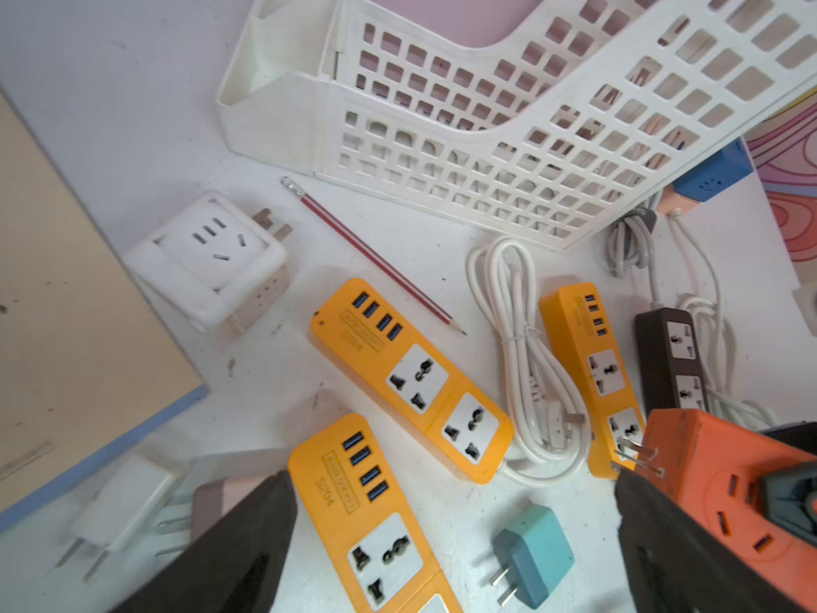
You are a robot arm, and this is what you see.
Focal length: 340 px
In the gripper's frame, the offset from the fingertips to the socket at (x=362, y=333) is 2.3 inches left, 1.3 inches down and 5.3 inches forward.
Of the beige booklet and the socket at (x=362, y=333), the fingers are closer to the socket.
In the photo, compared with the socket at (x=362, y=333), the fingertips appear lower.
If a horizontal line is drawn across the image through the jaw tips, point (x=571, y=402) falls above it.
